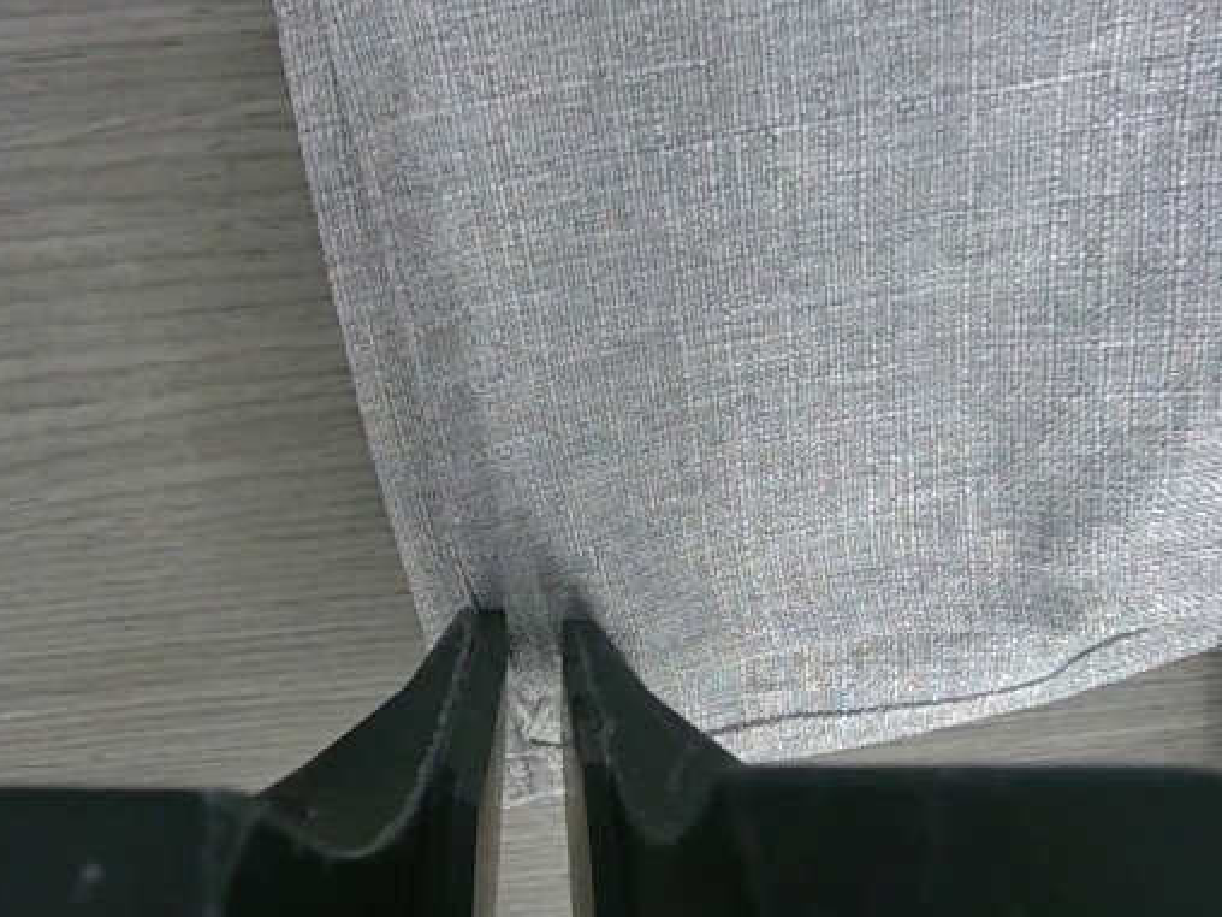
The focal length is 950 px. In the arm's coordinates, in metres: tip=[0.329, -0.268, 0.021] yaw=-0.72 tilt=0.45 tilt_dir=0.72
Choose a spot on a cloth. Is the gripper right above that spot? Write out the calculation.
Cloth: at (823, 302)
Going straight down, the gripper lands at: (527, 622)
Error right in the image ≈ 0.042 m
Error up in the image ≈ 0.053 m
Image right, in the arm's axes = (cos(yaw), sin(yaw)) = (cos(-0.72), sin(-0.72)) = (0.752, -0.659)
Image up, in the arm's axes = (-sin(yaw), cos(yaw)) = (0.659, 0.752)
Move = error right · image right + error up · image up = 0.042 · (0.752, -0.659) + 0.053 · (0.659, 0.752) = (0.067, 0.012) m
New position = tip + move = (0.329, -0.268) + (0.067, 0.012) = (0.396, -0.256) m
Distance to move = √(0.067² + 0.012²) = 0.068 m
Lined up (within 0.02 m)? 0.068 ≥ 0.02, so no
